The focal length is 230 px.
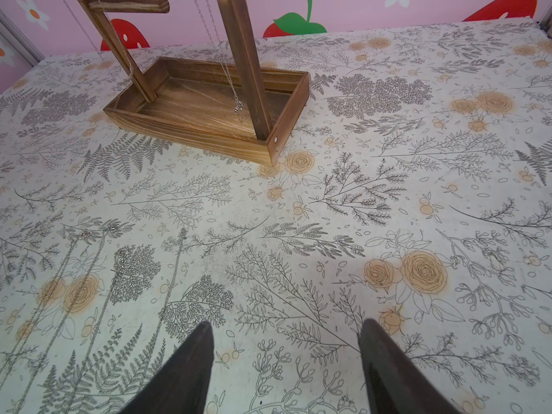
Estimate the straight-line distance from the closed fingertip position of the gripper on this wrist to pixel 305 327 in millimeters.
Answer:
126

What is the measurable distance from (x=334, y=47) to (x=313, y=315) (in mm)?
454

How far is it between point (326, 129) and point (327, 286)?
20.9 centimetres

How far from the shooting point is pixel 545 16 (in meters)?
0.402

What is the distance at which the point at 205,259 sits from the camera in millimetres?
260

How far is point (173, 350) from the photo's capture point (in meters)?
0.219

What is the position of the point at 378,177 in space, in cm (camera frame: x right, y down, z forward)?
(12.5, -3.3, 27.5)

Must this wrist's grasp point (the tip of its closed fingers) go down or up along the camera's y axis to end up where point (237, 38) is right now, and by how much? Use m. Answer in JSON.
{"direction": "up", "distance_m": 0.203}

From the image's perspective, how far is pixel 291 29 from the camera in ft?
1.655

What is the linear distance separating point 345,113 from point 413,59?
17.2 centimetres

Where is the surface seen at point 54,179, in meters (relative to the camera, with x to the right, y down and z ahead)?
(-0.344, -0.041, 0.374)

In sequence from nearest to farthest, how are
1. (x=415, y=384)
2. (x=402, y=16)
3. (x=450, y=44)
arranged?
1. (x=415, y=384)
2. (x=450, y=44)
3. (x=402, y=16)

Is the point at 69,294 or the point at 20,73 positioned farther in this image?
the point at 20,73

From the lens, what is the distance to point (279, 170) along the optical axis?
0.307 meters

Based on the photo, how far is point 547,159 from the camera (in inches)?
9.79

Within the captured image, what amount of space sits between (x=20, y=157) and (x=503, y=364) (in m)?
0.692

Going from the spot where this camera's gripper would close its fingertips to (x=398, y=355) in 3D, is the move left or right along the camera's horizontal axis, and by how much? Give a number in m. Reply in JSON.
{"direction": "right", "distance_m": 0.035}

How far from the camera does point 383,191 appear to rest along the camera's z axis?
0.264 m

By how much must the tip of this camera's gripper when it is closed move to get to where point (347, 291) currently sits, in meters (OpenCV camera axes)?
(0.063, 0.025, 0.121)

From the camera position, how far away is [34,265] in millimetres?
296

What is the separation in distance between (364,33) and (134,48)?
0.555 metres

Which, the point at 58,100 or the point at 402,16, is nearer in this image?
the point at 402,16

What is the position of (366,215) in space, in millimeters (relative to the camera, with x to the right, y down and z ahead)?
(101, 8, 253)

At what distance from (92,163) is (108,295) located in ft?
0.734

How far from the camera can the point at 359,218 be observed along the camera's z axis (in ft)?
0.829

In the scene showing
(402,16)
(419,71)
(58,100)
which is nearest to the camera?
(419,71)

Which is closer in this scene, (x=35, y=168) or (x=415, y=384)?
(x=415, y=384)
